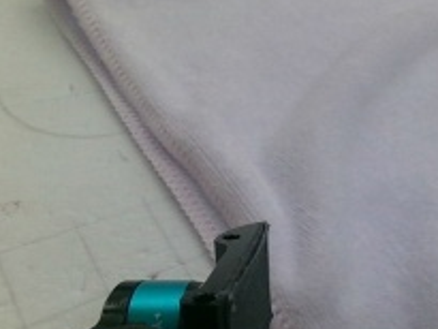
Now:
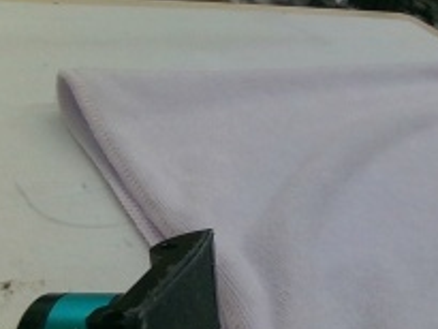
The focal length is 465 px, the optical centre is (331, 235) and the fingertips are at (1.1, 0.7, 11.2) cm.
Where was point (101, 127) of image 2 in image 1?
[88, 14]
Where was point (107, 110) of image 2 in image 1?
out of view
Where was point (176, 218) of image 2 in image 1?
[178, 126]
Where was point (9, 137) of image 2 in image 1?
out of view
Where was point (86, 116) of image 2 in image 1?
[69, 0]
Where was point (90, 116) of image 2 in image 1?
[74, 0]
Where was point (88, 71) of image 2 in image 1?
out of view
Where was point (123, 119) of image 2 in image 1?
[116, 6]
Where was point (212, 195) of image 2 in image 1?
[223, 98]
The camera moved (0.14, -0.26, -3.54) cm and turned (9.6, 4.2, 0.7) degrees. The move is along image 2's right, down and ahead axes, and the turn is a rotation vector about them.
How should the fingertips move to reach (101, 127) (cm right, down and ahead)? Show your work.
Match in image 1: (88, 14)
Lens distortion: small
Corrected for the turn = (88, 14) rotated by (-9.6, -4.2, -0.7) degrees = (58, 99)
Disparity in x = 58 − 101 = -43 px
Pixels from centre = 58 − 331 = -273 px
Depth = (focal length × move right − pixels from centre × move ahead) / disparity = (465 × 0.14 − (-273) × (-3.54)) / (-43) = (65.1 − 966.42) / (-43) = -901.32 / (-43) = 21.0 cm
Right of the camera = (x − centre x) × depth / focal length = (101 − 331) × 21.0 / 465 = -10.4 cm
Down from the camera = (y − centre y) × depth / focal length = (127 − 235) × 21.0 / 465 = -4.9 cm
Offset = (right, down, depth) − fingertips = (-10.4, -4.9, 21.0) − (1.1, 0.7, 11.2) = (-11.5, -5.6, 9.8) cm
Between the fingers? no
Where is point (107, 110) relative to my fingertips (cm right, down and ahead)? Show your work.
Match in image 1: out of view, so can't triangulate
Estimated depth ≈ 22.0 cm
Right of the camera = (x − centre x) × depth / focal length = (107 − 331) × 22.0 / 465 = -10.6 cm
Down from the camera = (y − centre y) × depth / focal length = (110 − 235) × 22.0 / 465 = -5.9 cm
Offset = (right, down, depth) − fingertips = (-10.6, -5.9, 22.0) − (1.1, 0.7, 11.2) = (-11.7, -6.6, 10.8) cm
Between the fingers? no
